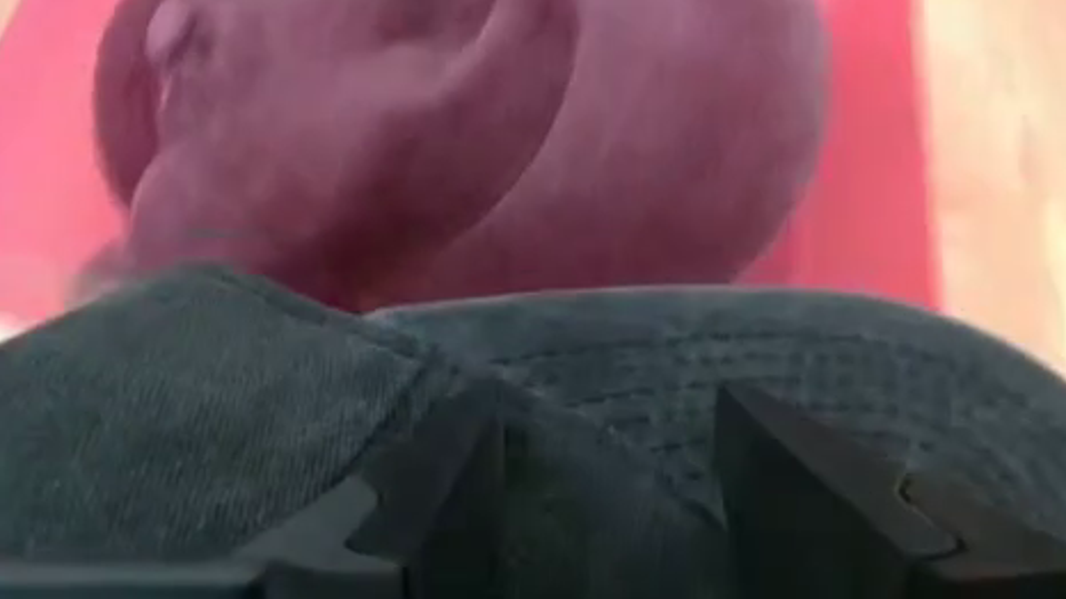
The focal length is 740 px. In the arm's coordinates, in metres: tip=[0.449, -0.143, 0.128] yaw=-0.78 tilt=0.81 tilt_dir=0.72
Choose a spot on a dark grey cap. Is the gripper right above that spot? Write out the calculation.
Dark grey cap: at (563, 398)
Where the gripper would land: (614, 418)
Error right in the image ≈ -0.008 m
Error up in the image ≈ 0.001 m
Image right, in the arm's axes = (cos(yaw), sin(yaw)) = (cos(-0.78), sin(-0.78)) = (0.711, -0.703)
Image up, in the arm's axes = (-sin(yaw), cos(yaw)) = (0.703, 0.711)
Move = error right × image right + error up × image up = -0.008 × (0.711, -0.703) + 0.001 × (0.703, 0.711) = (-0.005, 0.006) m
Target = tip + move = (0.449, -0.143) + (-0.005, 0.006) = (0.444, -0.137) m
Distance to move = √((-0.005)² + 0.006²) = 0.008 m
Lined up (within 0.02 m)? 0.008 < 0.02, so yes
